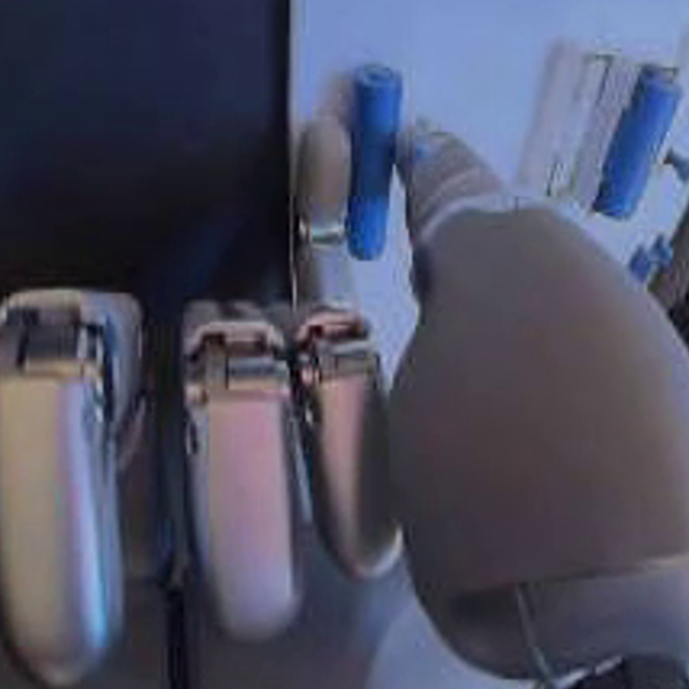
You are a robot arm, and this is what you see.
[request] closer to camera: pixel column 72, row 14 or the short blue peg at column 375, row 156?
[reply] Pixel column 72, row 14.
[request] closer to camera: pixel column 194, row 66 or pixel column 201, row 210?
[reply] Pixel column 194, row 66.
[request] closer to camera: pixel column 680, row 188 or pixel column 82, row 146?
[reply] Pixel column 82, row 146.
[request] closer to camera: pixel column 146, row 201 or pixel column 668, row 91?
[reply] Pixel column 146, row 201.
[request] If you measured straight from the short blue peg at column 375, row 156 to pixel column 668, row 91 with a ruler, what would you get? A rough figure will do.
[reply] Approximately 5 inches.
